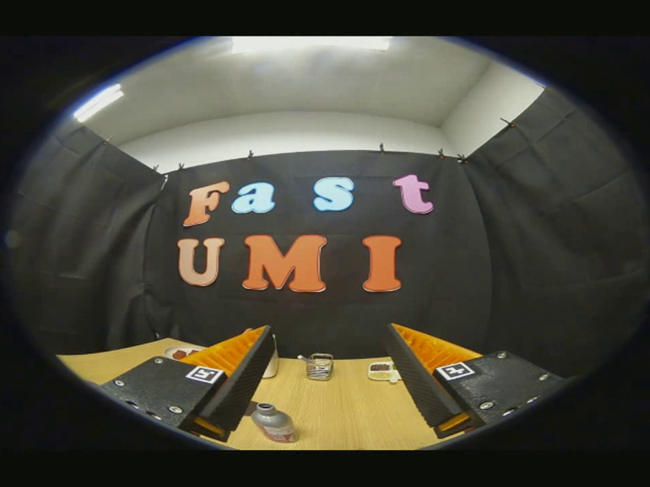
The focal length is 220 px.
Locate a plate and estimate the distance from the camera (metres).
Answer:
[181, 352], 0.692 metres

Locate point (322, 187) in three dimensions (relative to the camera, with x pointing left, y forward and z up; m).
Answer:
(0.011, 1.053, 0.313)

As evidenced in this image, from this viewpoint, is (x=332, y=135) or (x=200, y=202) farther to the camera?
(x=332, y=135)

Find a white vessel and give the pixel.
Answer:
[271, 365]

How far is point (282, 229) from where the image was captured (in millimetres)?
1006

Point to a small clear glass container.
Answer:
[320, 366]

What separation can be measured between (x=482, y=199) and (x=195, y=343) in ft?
5.850

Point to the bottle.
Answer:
(274, 422)

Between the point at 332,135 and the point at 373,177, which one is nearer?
the point at 373,177

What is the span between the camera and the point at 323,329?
35.46 inches

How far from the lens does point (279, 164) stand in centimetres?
109.6

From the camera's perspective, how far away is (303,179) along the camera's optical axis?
3.503ft

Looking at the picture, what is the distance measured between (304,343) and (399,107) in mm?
2375

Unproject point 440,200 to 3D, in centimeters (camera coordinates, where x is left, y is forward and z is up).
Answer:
(-60.4, 103.4, 26.4)

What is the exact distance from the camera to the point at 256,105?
5.279 feet

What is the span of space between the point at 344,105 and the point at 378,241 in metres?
1.668

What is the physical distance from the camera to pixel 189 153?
1413 millimetres

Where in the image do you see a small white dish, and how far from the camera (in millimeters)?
[381, 370], 696 millimeters

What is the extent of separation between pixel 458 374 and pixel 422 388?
1.9 centimetres

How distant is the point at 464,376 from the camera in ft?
0.203

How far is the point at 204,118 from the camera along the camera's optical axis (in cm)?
159.9
